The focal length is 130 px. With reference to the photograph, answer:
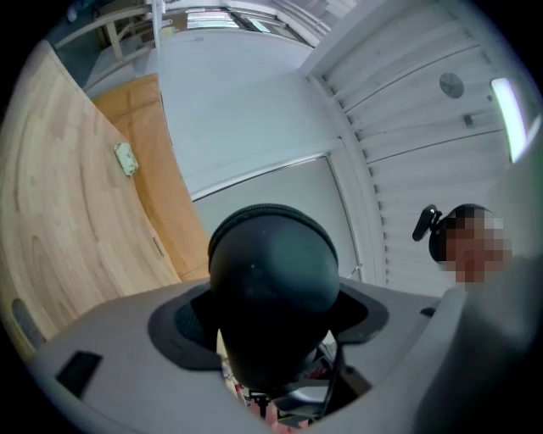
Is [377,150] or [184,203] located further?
[377,150]

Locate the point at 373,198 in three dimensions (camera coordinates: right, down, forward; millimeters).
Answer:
(1335, -216, 1419)

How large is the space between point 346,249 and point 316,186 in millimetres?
1010

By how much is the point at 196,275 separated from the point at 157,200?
1.663 feet

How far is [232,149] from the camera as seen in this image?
0.830 metres

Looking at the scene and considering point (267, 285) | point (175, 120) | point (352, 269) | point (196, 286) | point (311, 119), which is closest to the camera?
point (267, 285)

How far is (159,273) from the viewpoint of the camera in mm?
444

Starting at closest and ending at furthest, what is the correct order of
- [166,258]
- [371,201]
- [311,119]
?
[166,258] → [311,119] → [371,201]

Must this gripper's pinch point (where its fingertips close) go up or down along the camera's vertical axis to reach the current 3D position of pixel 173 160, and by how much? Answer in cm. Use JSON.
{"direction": "up", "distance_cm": 38.6}

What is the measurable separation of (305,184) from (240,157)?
0.749 meters

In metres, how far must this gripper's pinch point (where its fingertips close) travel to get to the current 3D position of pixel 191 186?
0.824

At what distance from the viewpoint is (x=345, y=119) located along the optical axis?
126.8cm

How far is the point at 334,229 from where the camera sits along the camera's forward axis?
1.513m

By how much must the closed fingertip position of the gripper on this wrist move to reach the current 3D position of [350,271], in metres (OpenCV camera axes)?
(1.188, 0.811, 1.566)

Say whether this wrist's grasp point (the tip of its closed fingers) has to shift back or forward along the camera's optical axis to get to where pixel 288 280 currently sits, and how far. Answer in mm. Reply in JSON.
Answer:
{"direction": "back", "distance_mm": 44}

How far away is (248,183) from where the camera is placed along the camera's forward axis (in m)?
1.055

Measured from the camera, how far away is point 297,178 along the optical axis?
128.0 centimetres

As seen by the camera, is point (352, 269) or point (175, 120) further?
point (352, 269)

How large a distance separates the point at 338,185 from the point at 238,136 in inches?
52.39

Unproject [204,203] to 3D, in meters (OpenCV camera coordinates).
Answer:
(-0.512, -0.092, 0.905)

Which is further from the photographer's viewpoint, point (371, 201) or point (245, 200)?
point (371, 201)

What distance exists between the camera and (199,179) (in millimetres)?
735

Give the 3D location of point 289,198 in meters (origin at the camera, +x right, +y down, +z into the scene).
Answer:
(0.171, -0.160, 1.237)

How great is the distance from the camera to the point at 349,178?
56.78 inches

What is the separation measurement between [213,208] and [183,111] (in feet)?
2.586

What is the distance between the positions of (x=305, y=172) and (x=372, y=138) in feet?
3.211

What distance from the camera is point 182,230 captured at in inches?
25.85
